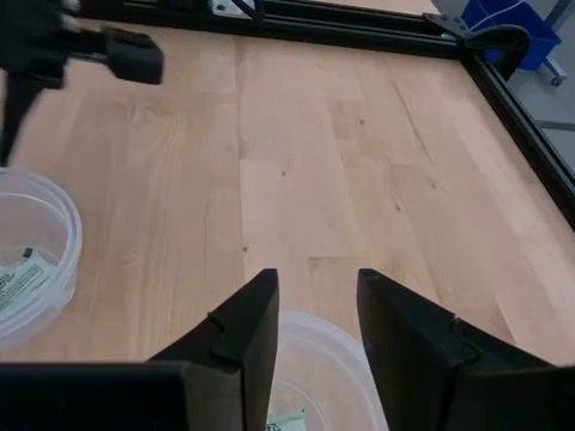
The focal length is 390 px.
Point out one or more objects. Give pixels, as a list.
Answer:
- packet (283,422)

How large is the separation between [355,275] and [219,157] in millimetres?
149

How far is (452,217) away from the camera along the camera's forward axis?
0.336 m

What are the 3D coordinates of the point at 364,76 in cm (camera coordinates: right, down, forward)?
(9.0, -16.3, 45.4)

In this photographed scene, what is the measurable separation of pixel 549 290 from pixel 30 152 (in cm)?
42.0

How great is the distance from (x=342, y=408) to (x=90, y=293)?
16.7cm

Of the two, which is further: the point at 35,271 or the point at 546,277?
the point at 546,277

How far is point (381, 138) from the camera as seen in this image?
0.385 meters

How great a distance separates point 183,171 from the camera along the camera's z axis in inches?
12.28

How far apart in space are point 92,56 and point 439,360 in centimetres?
22.8

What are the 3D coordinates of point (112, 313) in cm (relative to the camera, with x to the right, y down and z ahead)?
(-10.7, 5.9, 23.2)

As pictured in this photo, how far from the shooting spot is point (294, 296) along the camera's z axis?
262 millimetres

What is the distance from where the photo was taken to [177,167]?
0.313 metres

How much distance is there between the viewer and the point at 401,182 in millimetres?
351

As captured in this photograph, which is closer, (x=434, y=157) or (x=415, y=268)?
(x=415, y=268)

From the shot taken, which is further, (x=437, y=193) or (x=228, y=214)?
(x=437, y=193)

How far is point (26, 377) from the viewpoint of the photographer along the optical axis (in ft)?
0.111

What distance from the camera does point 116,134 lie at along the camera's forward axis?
0.324 metres
